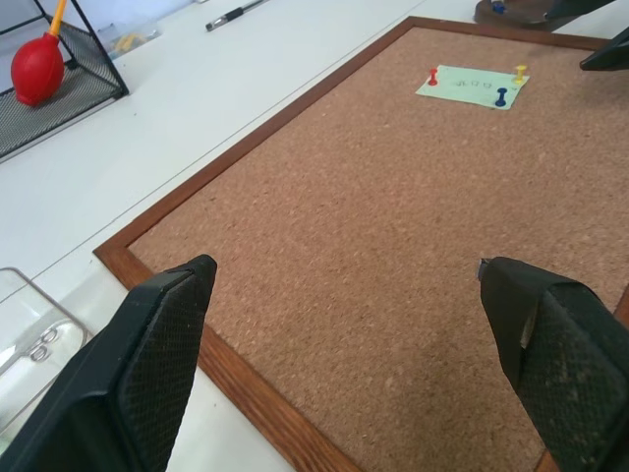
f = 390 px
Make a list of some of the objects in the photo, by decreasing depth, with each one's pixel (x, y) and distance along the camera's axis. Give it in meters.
1. black and white pen: [232, 15]; 0.565 m
2. black mesh tray: [90, 81]; 0.499 m
3. red rubber air blower: [37, 67]; 0.450 m
4. green paper note: [456, 84]; 0.316 m
5. yellow push pin: [519, 79]; 0.303 m
6. clear plastic container: [38, 336]; 0.236 m
7. cork board: [347, 237]; 0.232 m

